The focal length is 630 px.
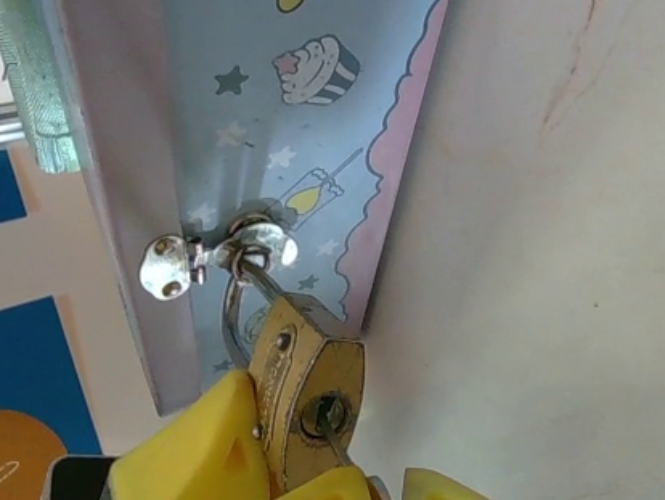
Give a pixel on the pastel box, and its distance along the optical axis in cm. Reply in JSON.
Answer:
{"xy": [272, 40], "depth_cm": 12.2}

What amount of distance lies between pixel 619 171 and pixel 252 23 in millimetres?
71

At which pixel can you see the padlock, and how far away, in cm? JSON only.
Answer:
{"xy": [299, 368], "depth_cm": 11.1}

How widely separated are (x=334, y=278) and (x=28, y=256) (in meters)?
0.68

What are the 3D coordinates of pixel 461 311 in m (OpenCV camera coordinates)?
(0.036, 0.017, 0.171)

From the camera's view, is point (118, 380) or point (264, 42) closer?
point (264, 42)

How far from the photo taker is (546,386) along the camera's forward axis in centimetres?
14.4

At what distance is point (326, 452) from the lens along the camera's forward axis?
0.387 feet

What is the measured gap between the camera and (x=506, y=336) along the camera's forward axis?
154mm

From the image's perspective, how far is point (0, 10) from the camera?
0.27 meters

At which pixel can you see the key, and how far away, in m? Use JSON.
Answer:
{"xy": [338, 447], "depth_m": 0.119}

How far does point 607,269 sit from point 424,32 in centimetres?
6.3

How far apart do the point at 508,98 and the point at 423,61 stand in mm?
23

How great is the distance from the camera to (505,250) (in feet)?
0.48

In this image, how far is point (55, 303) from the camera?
0.75 meters

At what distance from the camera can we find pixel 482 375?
170 mm

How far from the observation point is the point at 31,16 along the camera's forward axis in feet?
0.88

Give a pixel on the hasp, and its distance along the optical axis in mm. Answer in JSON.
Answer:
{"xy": [214, 254], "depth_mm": 160}

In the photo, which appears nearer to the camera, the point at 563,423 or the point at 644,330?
the point at 644,330

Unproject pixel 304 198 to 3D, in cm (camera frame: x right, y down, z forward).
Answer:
(-0.7, -1.3, 16.0)

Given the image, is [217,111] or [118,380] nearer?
[217,111]
